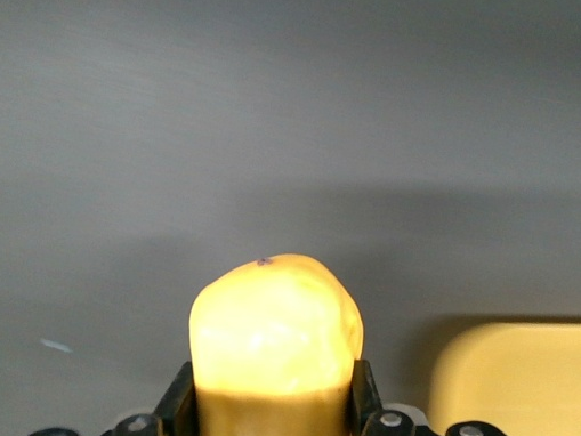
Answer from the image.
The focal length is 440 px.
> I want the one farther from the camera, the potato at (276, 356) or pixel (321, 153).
pixel (321, 153)
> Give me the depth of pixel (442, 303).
approx. 270 mm
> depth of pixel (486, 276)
approx. 266 mm
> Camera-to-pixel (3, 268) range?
approx. 270 mm
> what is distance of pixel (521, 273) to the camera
approx. 266 mm
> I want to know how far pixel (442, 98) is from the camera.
approx. 250 mm
